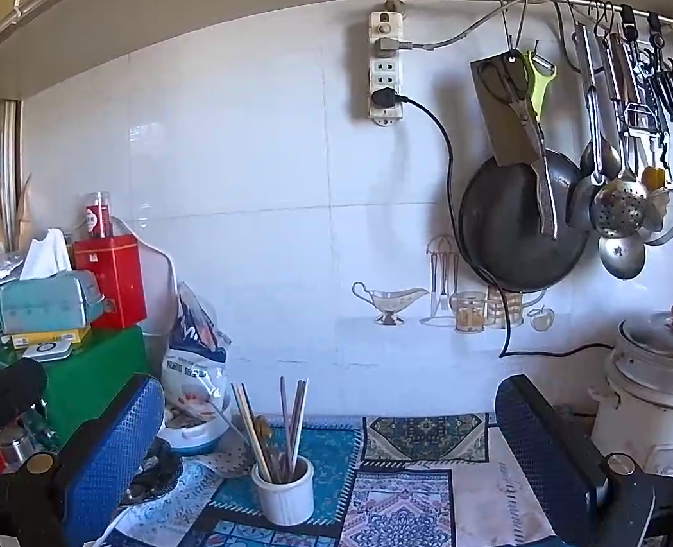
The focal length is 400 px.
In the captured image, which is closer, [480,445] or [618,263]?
[618,263]

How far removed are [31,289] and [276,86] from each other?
1.944 ft

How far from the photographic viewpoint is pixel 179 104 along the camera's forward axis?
2.259 ft

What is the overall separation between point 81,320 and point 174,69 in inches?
20.48

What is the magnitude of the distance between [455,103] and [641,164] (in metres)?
0.33

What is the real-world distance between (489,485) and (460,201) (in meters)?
0.48

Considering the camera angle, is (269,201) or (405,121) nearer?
(405,121)

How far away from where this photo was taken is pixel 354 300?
0.70m

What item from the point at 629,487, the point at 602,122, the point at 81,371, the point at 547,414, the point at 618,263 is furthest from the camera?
the point at 81,371

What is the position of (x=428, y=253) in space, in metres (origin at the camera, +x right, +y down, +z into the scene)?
(0.156, -0.034, 0.657)

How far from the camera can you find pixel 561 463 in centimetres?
7.4

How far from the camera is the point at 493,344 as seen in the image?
0.66m

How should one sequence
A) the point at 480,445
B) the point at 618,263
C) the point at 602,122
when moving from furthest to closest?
the point at 480,445 > the point at 618,263 > the point at 602,122

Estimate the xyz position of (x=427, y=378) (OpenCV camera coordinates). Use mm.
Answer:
(168, 193, 701)

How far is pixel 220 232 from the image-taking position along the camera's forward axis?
72.3 centimetres

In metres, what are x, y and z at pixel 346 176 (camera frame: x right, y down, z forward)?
(0.017, -0.164, 0.658)

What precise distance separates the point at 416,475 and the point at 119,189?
2.695 ft

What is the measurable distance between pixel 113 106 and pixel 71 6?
313 millimetres

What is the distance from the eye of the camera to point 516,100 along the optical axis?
0.50 metres

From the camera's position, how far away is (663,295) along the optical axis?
22.68 inches

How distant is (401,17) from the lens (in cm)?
54.8

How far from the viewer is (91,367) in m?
0.60

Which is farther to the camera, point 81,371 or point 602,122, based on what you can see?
point 81,371
